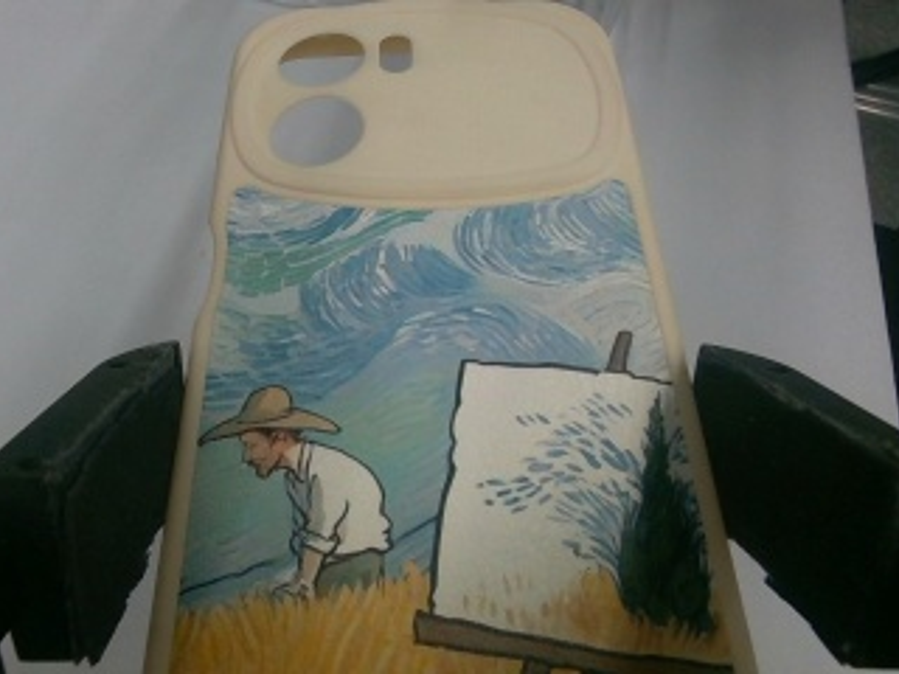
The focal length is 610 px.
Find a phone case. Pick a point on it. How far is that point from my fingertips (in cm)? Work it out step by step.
Where the fingertips would meet: at (434, 377), depth ≈ 11.4 cm
Phone case: at (442, 515), depth ≈ 7.8 cm
Ahead = object depth − fingertip depth = 7.8 − 11.4 = -3.6 cm
Right of the fingertips ≈ -0.2 cm
Down from the fingertips ≈ 1.5 cm
Straight-line distance = √(ahead² + right² + down²) = √((-3.6)² + (-0.2)² + 1.5²) = 3.9 cm
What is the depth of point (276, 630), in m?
0.073
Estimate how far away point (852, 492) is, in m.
0.064
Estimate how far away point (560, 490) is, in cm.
8.0
